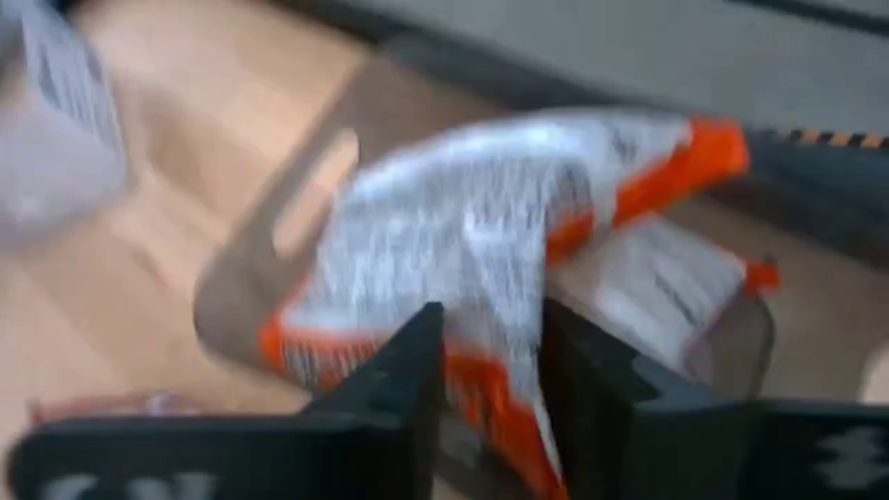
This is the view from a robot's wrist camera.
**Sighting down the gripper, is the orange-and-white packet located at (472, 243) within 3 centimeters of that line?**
Yep

